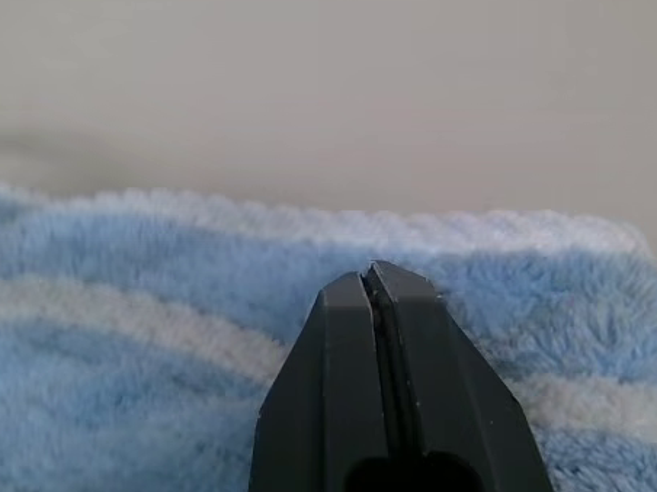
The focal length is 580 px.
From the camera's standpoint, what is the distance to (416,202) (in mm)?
125

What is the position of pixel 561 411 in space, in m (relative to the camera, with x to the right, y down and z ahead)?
(0.033, 0.023, 0.081)

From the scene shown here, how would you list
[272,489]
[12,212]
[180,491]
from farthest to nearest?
[12,212] → [180,491] → [272,489]

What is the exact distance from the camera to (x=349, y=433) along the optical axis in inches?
2.38

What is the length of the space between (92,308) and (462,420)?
6.8 cm

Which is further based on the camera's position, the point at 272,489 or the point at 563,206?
the point at 563,206

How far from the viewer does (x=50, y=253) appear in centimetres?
10.7

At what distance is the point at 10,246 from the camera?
10.9 centimetres

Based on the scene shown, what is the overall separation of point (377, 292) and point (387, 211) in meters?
0.04

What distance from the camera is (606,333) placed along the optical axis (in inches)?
3.43

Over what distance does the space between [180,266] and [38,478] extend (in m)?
0.04

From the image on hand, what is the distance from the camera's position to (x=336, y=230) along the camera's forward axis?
0.357 feet

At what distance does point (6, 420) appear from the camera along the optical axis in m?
0.09

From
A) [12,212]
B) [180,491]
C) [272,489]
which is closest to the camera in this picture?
[272,489]

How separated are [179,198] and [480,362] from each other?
0.223ft

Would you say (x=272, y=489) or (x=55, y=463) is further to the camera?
(x=55, y=463)

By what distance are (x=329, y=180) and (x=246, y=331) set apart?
48 mm

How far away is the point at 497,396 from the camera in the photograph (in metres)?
0.07

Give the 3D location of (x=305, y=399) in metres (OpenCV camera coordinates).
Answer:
(-0.003, 0.018, 0.066)

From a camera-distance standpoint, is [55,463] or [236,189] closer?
[55,463]

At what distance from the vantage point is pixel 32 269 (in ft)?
0.35

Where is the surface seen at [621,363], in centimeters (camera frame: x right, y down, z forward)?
(4.3, 1.7, 8.4)
